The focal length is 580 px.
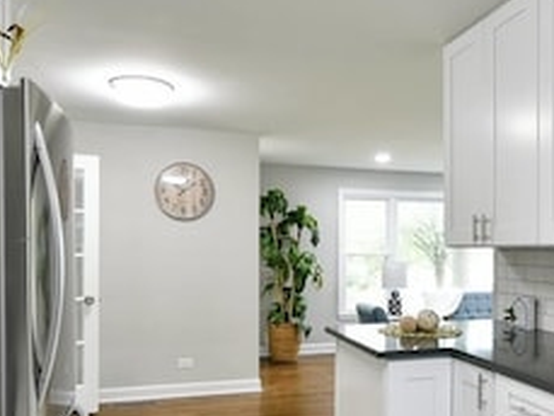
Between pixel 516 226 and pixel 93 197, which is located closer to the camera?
pixel 516 226

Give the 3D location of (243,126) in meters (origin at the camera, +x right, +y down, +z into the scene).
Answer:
(-0.26, -0.70, 5.40)

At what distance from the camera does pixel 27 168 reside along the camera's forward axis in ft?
5.84

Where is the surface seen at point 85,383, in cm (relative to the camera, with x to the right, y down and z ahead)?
(-147, 141, 470)

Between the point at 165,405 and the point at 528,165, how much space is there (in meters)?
3.89

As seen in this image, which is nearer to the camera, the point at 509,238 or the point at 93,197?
the point at 509,238

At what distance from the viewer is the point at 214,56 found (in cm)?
347

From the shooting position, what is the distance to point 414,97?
4.26 metres

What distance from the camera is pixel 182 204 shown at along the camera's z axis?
5489 millimetres

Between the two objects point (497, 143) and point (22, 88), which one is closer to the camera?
point (22, 88)

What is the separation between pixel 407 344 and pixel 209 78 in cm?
226

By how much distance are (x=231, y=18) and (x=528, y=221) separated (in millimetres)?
1669

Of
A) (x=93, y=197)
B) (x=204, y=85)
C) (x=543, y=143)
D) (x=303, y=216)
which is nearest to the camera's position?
(x=543, y=143)

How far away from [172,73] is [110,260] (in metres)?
2.18

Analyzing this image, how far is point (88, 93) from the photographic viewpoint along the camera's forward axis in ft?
14.3

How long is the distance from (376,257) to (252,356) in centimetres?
291

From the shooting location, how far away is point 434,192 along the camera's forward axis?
8.02 meters

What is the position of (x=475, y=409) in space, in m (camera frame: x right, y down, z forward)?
(0.78, 0.79, 2.13)

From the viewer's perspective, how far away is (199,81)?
3962 mm

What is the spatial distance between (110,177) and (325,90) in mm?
2263

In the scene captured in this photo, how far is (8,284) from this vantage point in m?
1.72

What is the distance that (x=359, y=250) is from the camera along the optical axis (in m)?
7.81

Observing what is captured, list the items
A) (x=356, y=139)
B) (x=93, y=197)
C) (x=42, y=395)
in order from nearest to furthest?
(x=42, y=395)
(x=93, y=197)
(x=356, y=139)
